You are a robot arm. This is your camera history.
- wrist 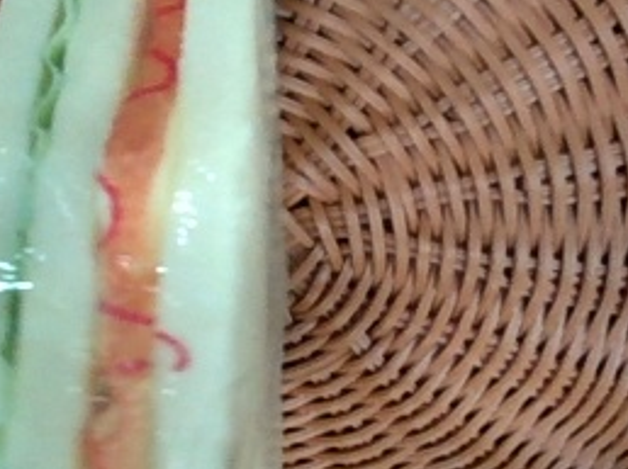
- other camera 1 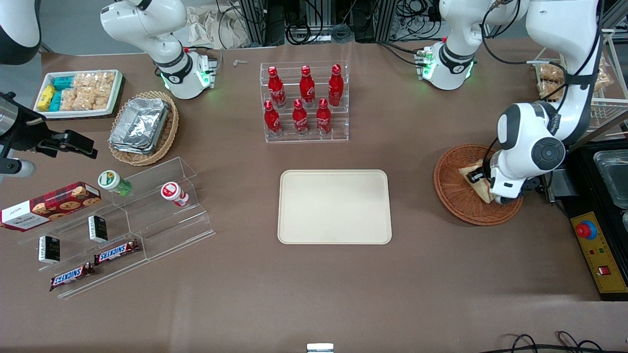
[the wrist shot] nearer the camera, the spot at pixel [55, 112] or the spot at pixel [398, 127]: the spot at pixel [55, 112]
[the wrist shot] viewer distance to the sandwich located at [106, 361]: 5 inches
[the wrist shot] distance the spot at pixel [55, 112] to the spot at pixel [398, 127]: 3 inches
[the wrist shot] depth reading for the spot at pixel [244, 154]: 6 inches
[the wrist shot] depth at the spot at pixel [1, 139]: 6 inches
